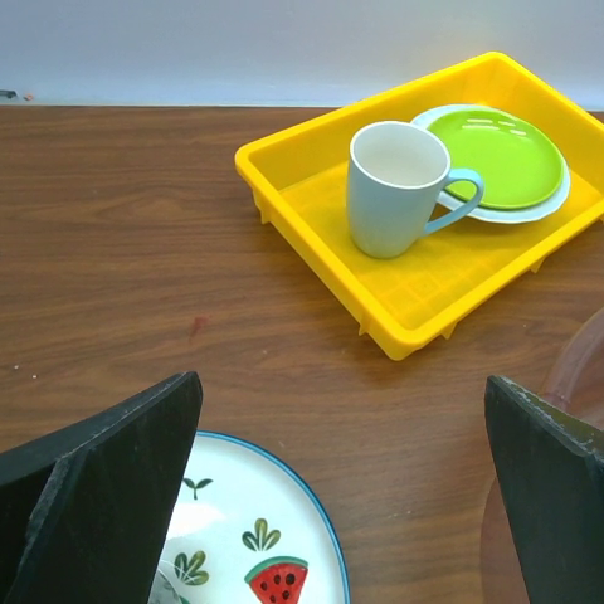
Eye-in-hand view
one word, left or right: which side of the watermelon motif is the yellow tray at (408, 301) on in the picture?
Right
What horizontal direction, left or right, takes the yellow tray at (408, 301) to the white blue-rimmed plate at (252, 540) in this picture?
Left
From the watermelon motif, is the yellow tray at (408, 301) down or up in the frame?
Up
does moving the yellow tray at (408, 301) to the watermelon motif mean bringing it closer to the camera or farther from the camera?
Closer
